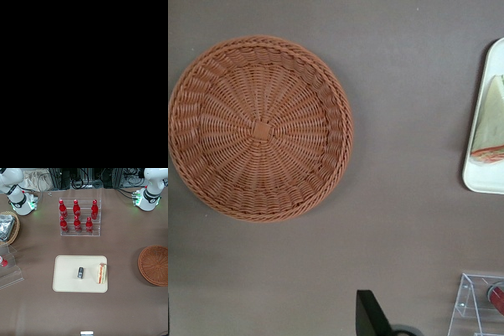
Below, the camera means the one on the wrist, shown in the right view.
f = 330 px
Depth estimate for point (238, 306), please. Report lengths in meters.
0.626 m.
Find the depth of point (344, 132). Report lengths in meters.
0.515 m.
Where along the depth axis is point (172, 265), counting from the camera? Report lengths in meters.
0.593 m.
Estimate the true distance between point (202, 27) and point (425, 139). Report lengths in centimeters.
41.7 cm.
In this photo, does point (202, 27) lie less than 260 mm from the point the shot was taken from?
No.
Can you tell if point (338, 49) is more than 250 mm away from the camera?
Yes.
